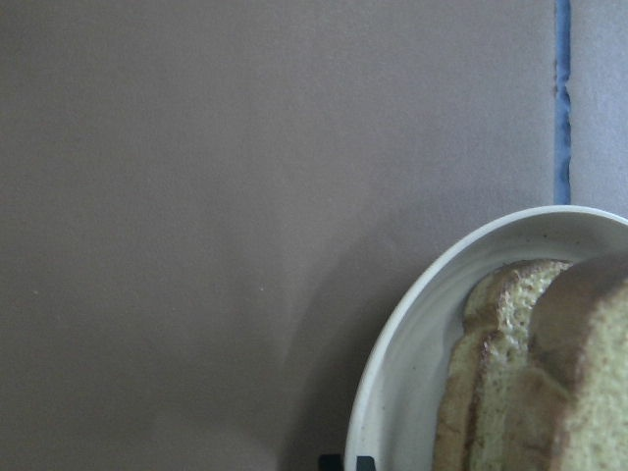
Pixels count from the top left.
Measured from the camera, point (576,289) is 14 centimetres away.
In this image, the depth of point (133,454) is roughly 15 centimetres.
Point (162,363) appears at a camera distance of 16 centimetres.
